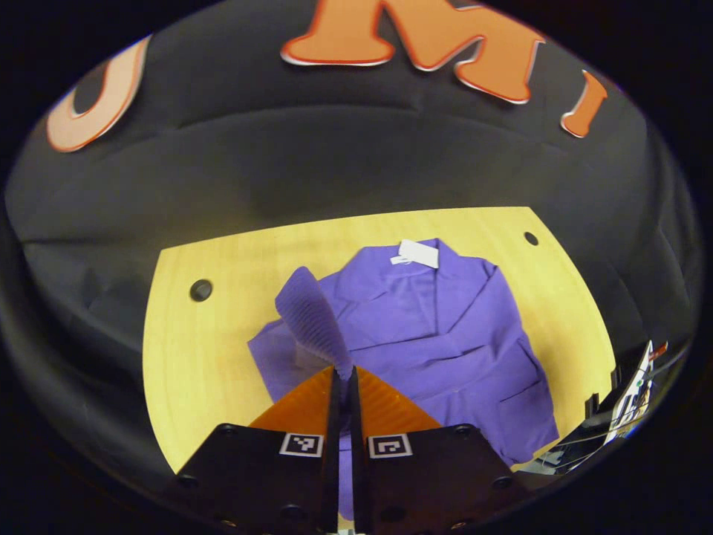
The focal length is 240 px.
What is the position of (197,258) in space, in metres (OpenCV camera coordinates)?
(-0.375, -0.027, 0.473)

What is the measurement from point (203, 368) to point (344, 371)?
0.365 meters

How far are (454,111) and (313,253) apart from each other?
0.426 m

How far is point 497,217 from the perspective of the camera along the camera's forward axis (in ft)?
2.058

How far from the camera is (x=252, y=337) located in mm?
378

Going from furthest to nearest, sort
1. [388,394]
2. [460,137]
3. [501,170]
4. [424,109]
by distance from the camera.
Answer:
1. [501,170]
2. [460,137]
3. [424,109]
4. [388,394]

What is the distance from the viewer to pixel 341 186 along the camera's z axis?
0.452 metres

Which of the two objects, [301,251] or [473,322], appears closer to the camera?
[473,322]

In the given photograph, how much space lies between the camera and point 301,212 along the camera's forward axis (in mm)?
506

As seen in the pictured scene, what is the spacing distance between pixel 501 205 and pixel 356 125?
1.891 ft

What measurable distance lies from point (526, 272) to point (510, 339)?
0.238 meters

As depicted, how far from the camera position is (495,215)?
631mm

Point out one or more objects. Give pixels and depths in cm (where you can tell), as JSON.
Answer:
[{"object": "white paper tag", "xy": [417, 253], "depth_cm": 50.8}, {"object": "sleeve", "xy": [313, 319]}, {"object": "table", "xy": [205, 356], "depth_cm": 34.1}, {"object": "jacket", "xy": [441, 335], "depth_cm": 38.8}]

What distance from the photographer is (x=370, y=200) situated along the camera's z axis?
0.516 meters

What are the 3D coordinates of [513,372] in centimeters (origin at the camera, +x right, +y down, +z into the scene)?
(30.6, 22.6, 34.1)

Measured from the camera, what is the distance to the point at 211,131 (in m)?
0.247

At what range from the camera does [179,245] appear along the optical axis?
479mm

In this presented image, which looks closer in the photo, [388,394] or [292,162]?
[388,394]
